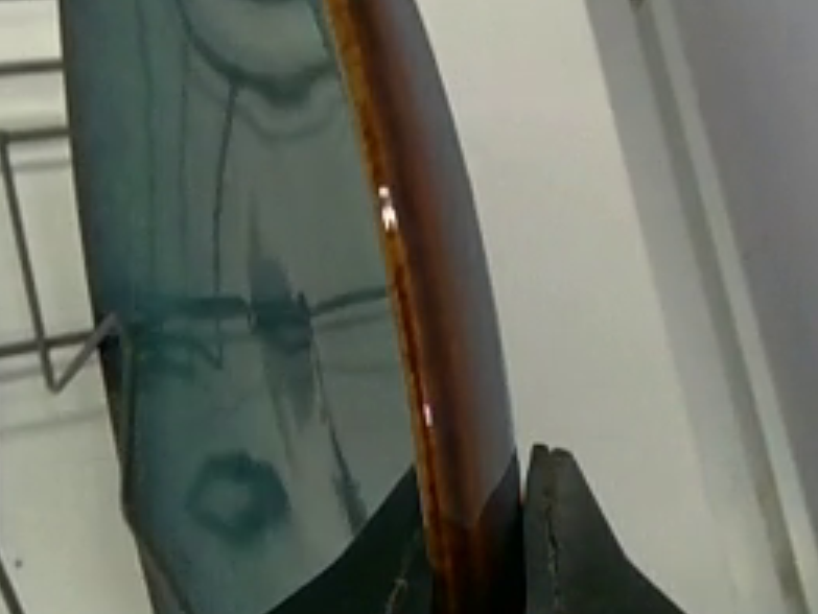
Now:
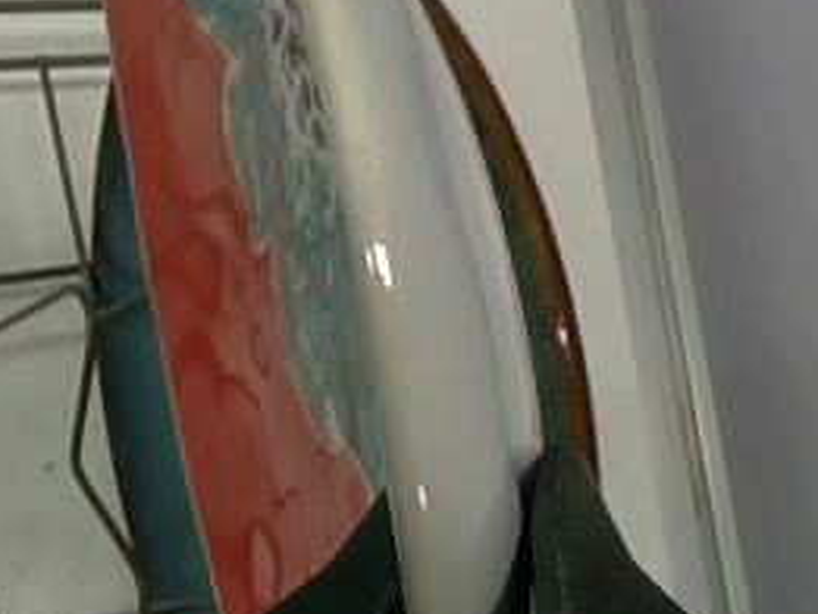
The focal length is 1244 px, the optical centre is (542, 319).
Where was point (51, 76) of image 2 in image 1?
[12, 156]
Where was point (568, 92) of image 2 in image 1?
[596, 142]
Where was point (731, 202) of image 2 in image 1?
[795, 247]
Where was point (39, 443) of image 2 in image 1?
out of view
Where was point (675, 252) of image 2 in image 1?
[738, 309]
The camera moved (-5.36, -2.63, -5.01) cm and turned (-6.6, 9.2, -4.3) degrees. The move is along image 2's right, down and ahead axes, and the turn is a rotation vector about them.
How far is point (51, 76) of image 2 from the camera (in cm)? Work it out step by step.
Same point in image 1: (12, 156)
Lens distortion: small
With the camera's turn undone = (12, 156) rotated by (6.6, -9.2, 4.3) degrees = (-240, -67)
Disparity in x = -240 − 51 = -291 px
Pixels from centre = -240 − 542 = -782 px
Depth = (focal length × move right − pixels from centre × move ahead) ÷ disparity = (1244 × (-5.36) − (-782) × (-5.01)) ÷ (-291) = (-6667.84 − 3917.82) ÷ (-291) = -10585.66 ÷ (-291) = 36.4 cm
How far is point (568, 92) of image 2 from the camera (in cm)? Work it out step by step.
Same point in image 1: (596, 142)
Lens distortion: small
With the camera's turn undone = (596, 142) rotated by (6.6, -9.2, 4.3) degrees = (413, -12)
Disparity in x = 413 − 568 = -155 px
Pixels from centre = 413 − 542 = -129 px
Depth = (focal length × move right − pixels from centre × move ahead) ÷ disparity = (1244 × (-5.36) − (-129) × (-5.01)) ÷ (-155) = (-6667.84 − 646.29) ÷ (-155) = -7314.13 ÷ (-155) = 47.2 cm
